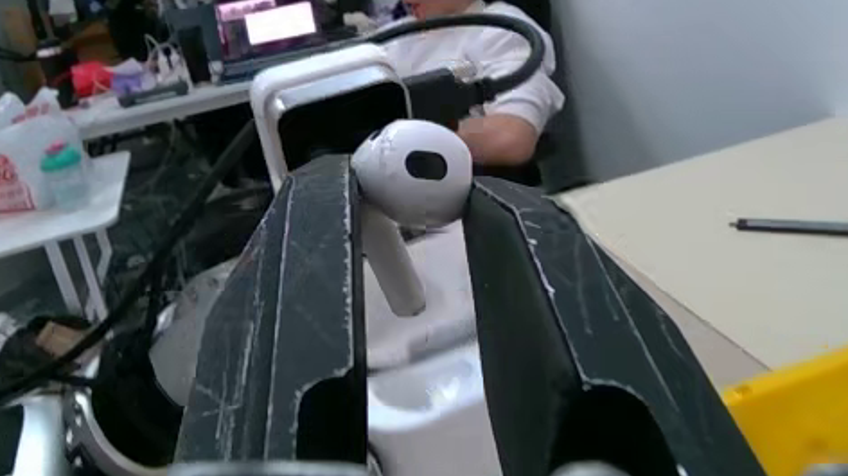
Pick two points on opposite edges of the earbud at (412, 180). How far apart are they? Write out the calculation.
Real size ≈ 1.5 cm
Opposite edges: (412, 121), (412, 227)
Size in pixels = 227 − 121 = 106 px
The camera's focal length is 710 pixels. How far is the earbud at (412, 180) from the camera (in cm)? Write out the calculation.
Depth = focal length × real size ÷ size in pixels = 710 × 1.5 ÷ 106 = 10.0 cm
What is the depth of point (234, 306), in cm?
6.7
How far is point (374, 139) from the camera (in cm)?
10.4
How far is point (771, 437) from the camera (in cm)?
32.7
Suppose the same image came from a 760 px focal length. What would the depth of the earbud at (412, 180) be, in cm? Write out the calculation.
Depth = focal length × real size ÷ size in pixels = 760 × 1.5 ÷ 106 = 10.8 cm
